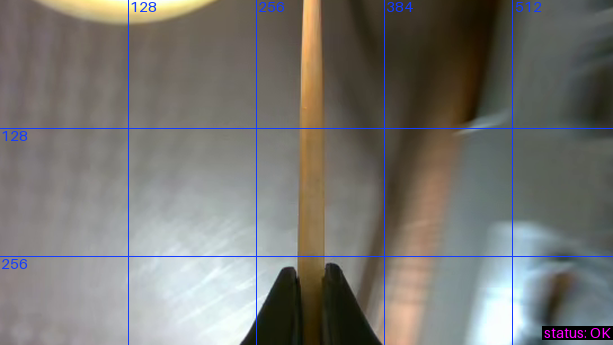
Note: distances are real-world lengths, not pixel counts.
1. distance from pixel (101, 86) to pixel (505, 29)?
21.2 centimetres
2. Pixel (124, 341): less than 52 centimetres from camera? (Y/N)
Y
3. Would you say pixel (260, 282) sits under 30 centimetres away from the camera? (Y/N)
Y
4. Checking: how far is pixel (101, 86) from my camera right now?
19.0 centimetres
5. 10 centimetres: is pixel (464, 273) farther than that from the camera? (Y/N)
Y
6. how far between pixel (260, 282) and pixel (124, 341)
8.7 centimetres
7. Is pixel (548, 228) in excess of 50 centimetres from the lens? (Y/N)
N
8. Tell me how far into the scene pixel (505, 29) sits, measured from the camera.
18.5 centimetres
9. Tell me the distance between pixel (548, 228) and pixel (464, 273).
5.1 centimetres
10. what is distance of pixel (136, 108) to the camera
19.2 centimetres
